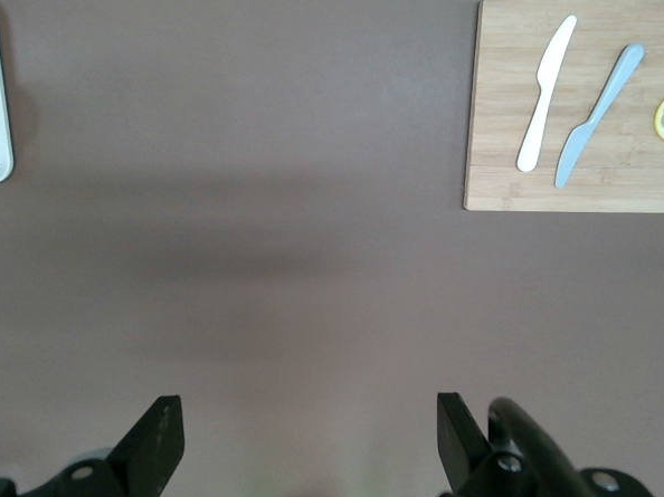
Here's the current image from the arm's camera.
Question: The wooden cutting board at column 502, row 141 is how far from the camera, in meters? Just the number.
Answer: 0.509

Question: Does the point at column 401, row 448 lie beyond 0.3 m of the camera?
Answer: Yes

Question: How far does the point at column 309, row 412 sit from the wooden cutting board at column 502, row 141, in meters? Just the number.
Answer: 0.451

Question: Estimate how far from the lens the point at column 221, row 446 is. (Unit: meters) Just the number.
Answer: 0.647

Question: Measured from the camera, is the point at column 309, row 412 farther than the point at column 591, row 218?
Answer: Yes

